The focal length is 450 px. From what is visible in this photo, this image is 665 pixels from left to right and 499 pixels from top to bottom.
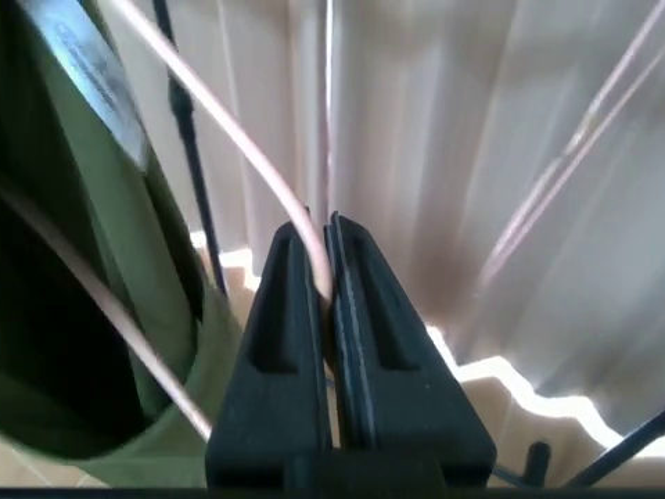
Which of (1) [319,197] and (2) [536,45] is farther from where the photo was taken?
(1) [319,197]

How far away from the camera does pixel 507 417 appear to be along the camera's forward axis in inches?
45.54

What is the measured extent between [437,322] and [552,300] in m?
0.287

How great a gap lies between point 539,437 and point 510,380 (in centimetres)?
14.2

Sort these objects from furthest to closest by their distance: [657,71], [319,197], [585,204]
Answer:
1. [319,197]
2. [585,204]
3. [657,71]

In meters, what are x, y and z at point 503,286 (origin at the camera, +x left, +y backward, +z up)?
(-0.365, -1.007, -0.080)

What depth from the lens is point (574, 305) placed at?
96.9cm

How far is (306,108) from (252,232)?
45.6cm

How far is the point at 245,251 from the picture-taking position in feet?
4.206

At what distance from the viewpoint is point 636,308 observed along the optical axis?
3.006ft

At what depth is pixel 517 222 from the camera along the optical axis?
873 millimetres

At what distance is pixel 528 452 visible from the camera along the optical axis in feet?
3.591

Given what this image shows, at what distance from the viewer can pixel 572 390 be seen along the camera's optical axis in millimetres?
1168

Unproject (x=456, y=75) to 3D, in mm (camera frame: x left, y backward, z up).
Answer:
(-186, -703, 263)

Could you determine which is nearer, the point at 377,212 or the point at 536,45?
the point at 536,45

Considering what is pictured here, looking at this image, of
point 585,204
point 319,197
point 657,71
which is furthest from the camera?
point 319,197

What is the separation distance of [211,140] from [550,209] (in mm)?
693

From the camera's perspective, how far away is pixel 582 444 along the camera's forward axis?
43.94 inches

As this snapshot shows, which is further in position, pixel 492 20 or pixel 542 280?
pixel 542 280

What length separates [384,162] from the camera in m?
0.875

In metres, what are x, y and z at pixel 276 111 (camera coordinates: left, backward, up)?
(0.108, -0.866, 0.265)

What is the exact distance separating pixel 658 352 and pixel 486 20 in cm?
76.7

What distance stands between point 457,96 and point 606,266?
0.431 m
